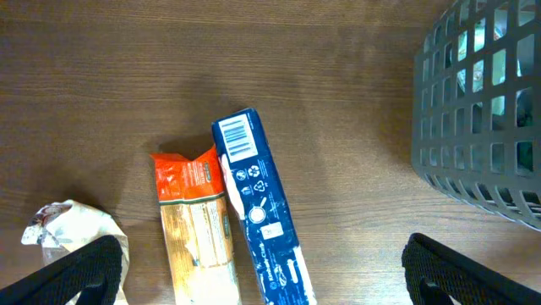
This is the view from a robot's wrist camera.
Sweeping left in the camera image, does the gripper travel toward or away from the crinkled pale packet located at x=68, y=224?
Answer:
Toward
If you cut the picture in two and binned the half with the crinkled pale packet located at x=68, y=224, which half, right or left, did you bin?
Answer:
Left
